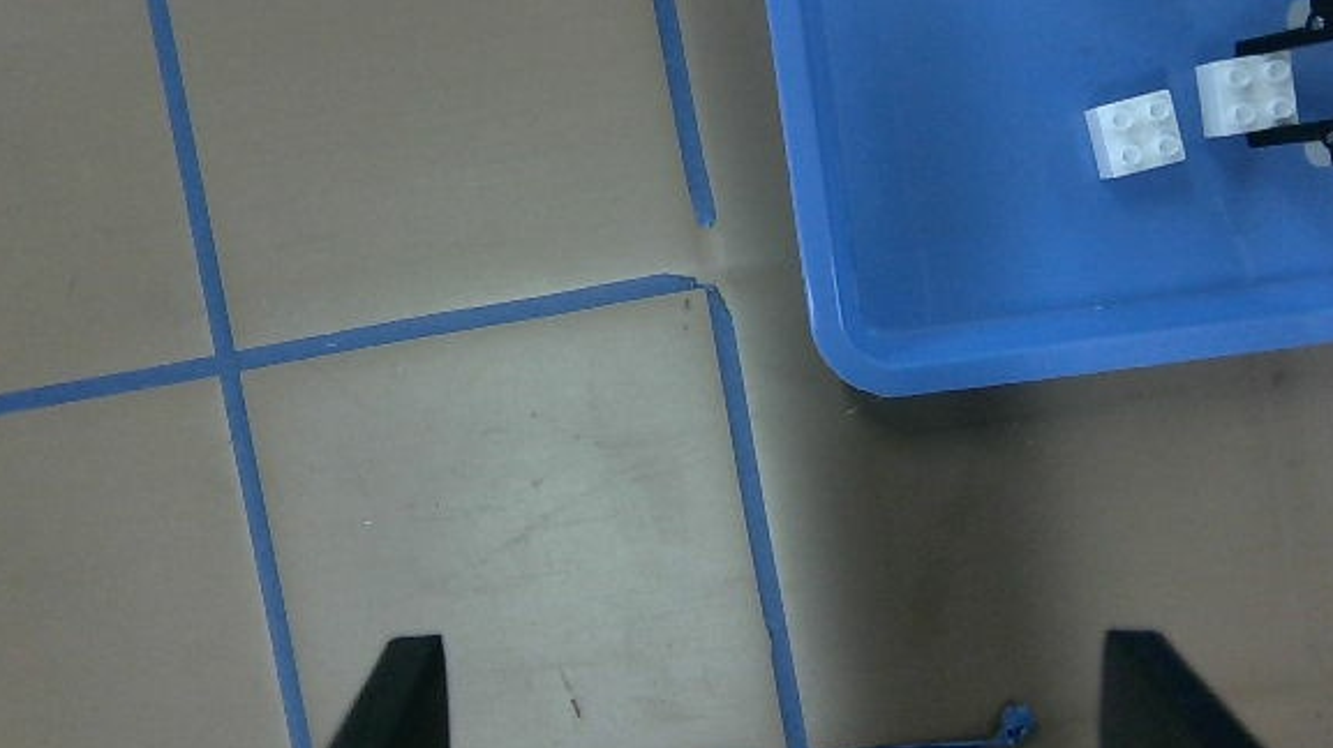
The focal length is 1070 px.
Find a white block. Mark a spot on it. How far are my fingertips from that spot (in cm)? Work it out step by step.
Where the fingertips would meet: pixel (779, 643), depth: about 16.0 cm
White block: pixel (1135, 130), depth: about 46.9 cm
Ahead = object depth - fingertip depth = 46.9 - 16.0 = 30.9 cm
Right of the fingertips: about 17.9 cm
Down from the fingertips: about -11.3 cm
Distance = sqrt(ahead^2 + right^2 + down^2) = sqrt(30.9^2 + 17.9^2 + (-11.3)^2) = 37.5 cm
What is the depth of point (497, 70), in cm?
50.8
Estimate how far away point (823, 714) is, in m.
0.509
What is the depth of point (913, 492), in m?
0.503
